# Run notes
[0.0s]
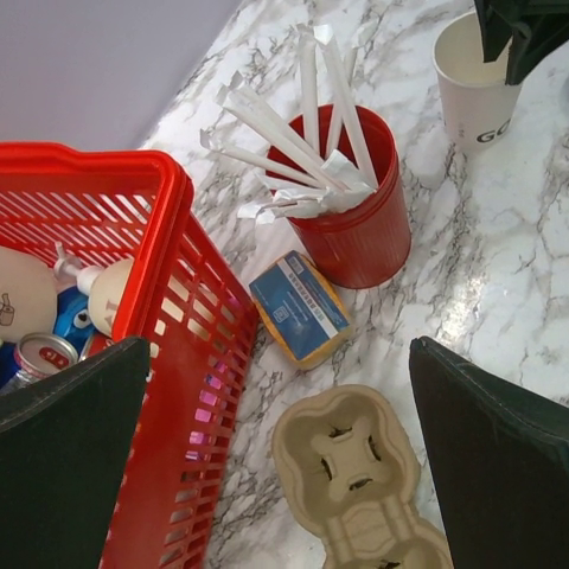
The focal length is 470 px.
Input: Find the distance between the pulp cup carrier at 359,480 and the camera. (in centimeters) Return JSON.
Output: {"value_cm": 38.9}
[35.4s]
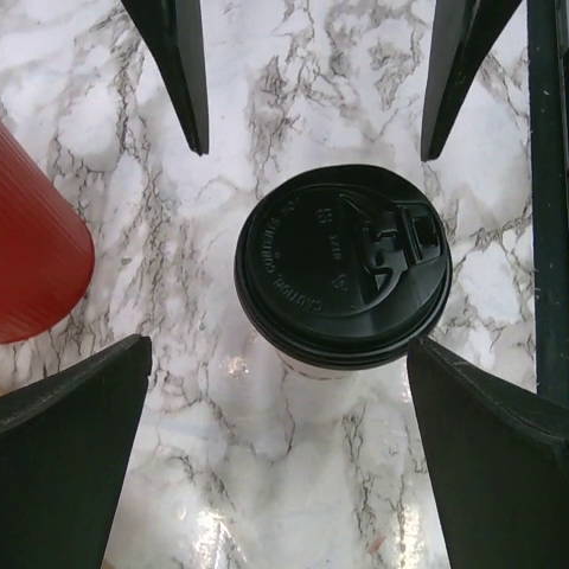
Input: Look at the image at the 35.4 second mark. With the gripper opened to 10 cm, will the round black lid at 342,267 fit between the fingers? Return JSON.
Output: {"value": true}
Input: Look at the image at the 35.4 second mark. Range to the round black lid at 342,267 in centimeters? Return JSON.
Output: {"value_cm": 18.0}
